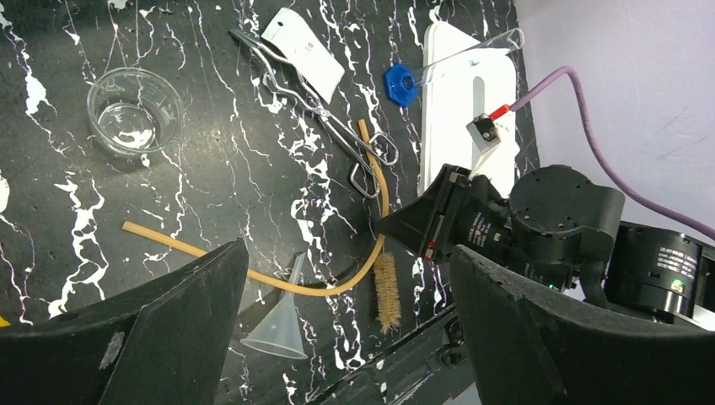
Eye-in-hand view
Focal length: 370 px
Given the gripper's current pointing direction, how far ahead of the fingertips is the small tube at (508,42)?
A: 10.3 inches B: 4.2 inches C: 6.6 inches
A
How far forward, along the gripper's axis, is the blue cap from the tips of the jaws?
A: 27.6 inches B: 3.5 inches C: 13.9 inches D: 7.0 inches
C
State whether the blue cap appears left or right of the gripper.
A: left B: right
B
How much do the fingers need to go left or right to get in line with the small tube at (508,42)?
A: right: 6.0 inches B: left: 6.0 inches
A
